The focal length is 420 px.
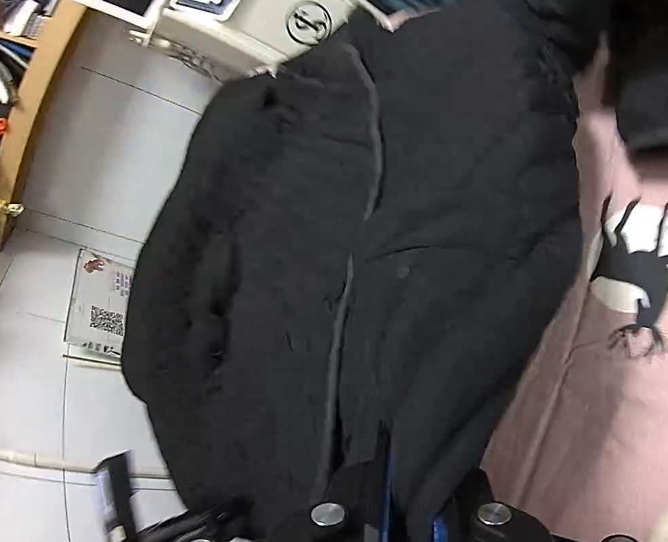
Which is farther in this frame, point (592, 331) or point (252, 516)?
point (252, 516)

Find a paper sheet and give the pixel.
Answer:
(102, 305)

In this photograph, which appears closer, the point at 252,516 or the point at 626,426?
the point at 626,426

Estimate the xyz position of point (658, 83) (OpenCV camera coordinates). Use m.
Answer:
(0.205, -0.138, 0.198)

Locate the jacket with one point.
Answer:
[339, 238]

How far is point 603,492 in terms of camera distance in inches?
7.51

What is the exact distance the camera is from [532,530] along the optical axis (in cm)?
6.5

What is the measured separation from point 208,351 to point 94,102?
1477mm

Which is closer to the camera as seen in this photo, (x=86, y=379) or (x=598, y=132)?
(x=598, y=132)

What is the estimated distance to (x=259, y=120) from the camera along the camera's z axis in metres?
0.599

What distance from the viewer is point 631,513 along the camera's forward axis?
6.69 inches

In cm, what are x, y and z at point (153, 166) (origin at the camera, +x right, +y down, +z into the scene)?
(-79.4, -46.5, 167.8)

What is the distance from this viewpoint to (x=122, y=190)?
1.643m

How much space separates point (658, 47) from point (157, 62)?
1771 mm

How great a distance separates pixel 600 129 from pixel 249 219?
0.419 meters

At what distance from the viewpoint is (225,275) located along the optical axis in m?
0.531

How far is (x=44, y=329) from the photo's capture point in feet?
3.628

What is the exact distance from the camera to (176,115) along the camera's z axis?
64.49 inches

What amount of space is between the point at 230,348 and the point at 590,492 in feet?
1.394
